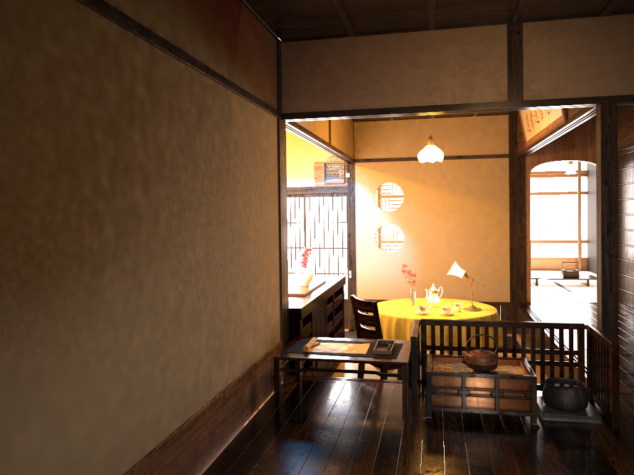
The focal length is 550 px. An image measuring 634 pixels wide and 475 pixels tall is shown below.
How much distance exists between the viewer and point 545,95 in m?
3.82

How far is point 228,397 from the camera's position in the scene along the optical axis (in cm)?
308

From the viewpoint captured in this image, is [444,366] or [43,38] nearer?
[43,38]

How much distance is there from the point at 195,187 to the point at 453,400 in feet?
6.64

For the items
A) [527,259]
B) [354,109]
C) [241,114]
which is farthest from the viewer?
[527,259]

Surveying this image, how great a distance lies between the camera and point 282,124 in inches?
166

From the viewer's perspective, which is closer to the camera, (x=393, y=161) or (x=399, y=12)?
(x=399, y=12)

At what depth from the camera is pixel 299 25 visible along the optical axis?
387 cm

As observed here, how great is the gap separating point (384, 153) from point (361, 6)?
447 centimetres

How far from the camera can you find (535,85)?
383cm

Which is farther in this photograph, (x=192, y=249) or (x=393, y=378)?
(x=393, y=378)

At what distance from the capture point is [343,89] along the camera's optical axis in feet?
13.5

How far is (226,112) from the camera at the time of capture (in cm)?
312

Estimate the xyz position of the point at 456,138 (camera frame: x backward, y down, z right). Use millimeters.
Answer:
(-7708, -1172, 1961)

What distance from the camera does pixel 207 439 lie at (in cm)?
279

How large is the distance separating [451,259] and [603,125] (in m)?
4.19

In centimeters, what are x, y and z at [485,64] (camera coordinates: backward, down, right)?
(-390, -112, 119)

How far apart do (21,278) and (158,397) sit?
97 centimetres

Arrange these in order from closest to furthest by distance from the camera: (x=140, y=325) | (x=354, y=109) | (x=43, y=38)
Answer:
(x=43, y=38)
(x=140, y=325)
(x=354, y=109)

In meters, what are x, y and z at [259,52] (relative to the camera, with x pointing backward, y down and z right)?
(-3.72, -1.14, -0.39)

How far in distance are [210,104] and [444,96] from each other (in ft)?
6.06

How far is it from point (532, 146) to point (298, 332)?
375 cm

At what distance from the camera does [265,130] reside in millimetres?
3838
